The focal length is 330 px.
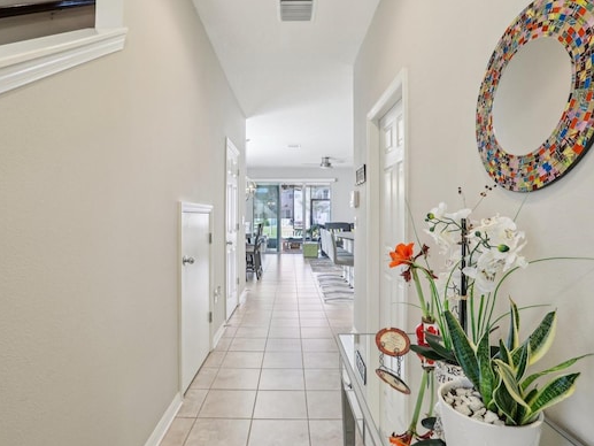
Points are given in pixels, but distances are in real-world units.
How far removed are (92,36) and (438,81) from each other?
1326 millimetres

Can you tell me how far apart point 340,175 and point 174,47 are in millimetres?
9137

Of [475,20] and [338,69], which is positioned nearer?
[475,20]

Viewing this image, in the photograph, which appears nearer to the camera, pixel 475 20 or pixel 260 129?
pixel 475 20

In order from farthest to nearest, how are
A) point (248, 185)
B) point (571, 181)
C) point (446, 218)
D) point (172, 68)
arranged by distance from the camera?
point (248, 185) → point (172, 68) → point (446, 218) → point (571, 181)

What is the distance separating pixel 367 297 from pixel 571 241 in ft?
6.47

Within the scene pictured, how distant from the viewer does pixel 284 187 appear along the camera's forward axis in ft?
36.1

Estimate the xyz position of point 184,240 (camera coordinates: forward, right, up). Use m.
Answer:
(2.20, -0.77, -0.12)

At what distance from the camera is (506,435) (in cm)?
58

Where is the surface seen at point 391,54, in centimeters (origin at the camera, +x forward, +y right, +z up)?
(207, 58, 104)

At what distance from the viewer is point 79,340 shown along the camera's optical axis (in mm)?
1103

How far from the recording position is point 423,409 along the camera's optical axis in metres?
0.99

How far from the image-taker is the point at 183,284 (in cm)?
220

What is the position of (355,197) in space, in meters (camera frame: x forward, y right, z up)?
(3.08, 0.54, 0.24)

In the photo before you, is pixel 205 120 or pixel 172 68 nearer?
pixel 172 68

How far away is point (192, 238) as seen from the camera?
2.40 m

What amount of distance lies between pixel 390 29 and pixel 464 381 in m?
2.08

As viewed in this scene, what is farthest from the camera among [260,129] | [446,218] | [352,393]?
[260,129]

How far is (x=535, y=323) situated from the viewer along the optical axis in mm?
800

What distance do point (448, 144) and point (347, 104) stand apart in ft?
12.1

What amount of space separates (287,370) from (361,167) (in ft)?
6.02

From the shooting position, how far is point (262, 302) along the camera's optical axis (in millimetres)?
4786

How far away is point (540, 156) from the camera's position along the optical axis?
77 centimetres
